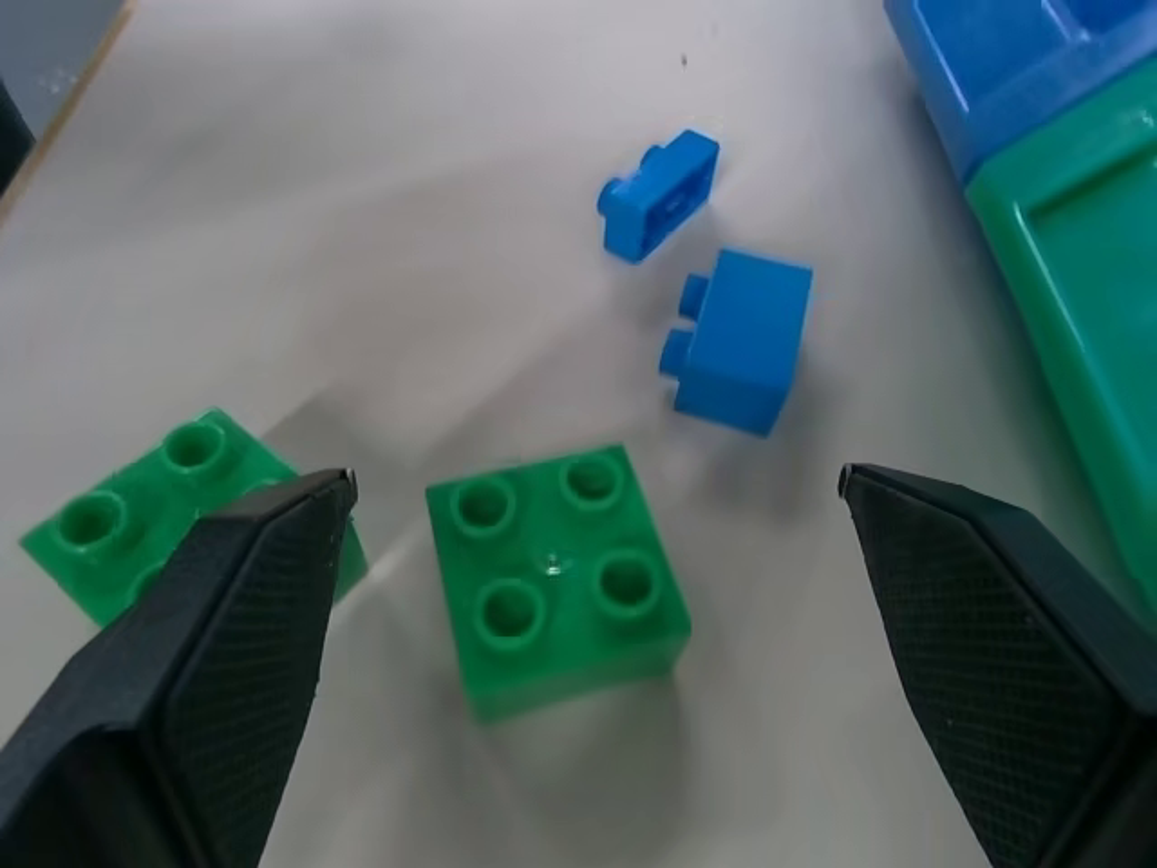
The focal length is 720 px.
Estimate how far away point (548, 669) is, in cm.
9.6
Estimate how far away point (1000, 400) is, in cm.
13.7
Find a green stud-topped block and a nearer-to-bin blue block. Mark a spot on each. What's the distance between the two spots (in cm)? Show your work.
Green stud-topped block: pixel (564, 601), depth ≈ 10.0 cm
Nearer-to-bin blue block: pixel (998, 64), depth ≈ 14.3 cm
Gap across the image ≈ 13.1 cm
Depth gap = 14.3 − 10.0 = 4.3 cm
Total distance = √(gap across the image² + depth gap²) = √(13.1² + 4.3²) = 13.8 cm
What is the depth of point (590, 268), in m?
0.16
